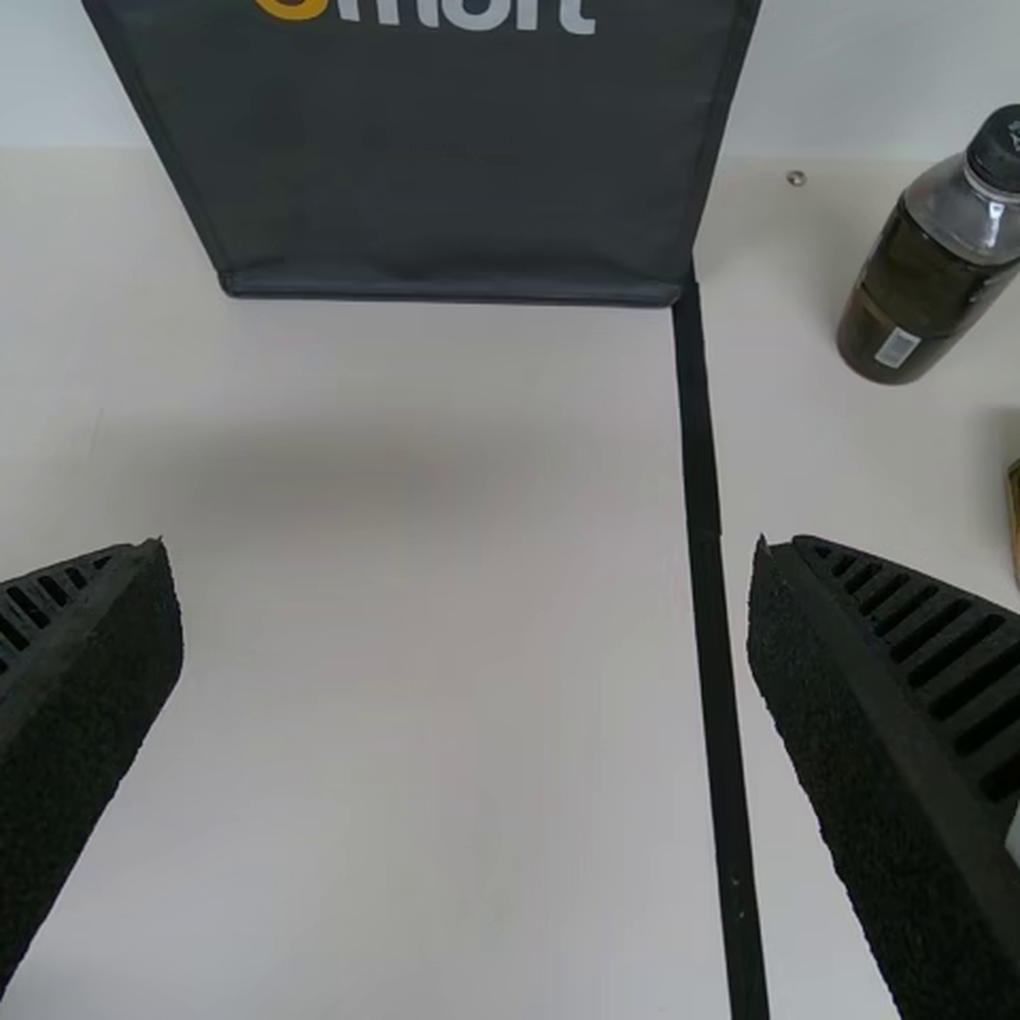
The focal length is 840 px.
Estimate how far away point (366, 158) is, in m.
0.442
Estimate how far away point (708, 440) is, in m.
0.499
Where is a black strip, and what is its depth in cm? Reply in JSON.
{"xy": [689, 351], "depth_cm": 52.5}
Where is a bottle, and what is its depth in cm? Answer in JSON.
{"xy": [974, 217], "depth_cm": 40.9}
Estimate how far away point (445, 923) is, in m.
0.387
